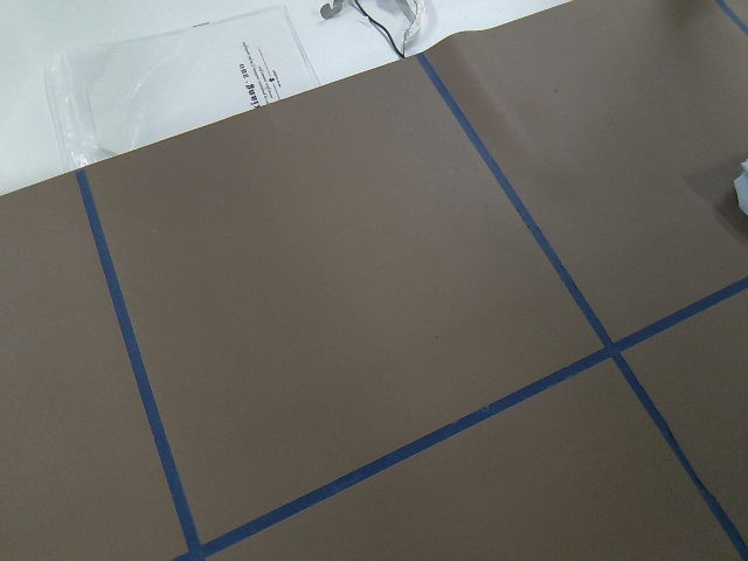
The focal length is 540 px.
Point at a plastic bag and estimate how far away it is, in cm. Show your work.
Pixel: (123, 96)
Endpoints: (52, 116), (295, 35)
Apparent size = sqrt((295 - 52)^2 + (116 - 35)^2) = 256 px
Physical size: about 34.8 cm
Depth = focal length * physical size / apparent size = 540 * 34.8 / 256 = 73.4 cm
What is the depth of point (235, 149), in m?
0.585
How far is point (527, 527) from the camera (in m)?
0.443
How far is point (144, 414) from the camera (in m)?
0.473
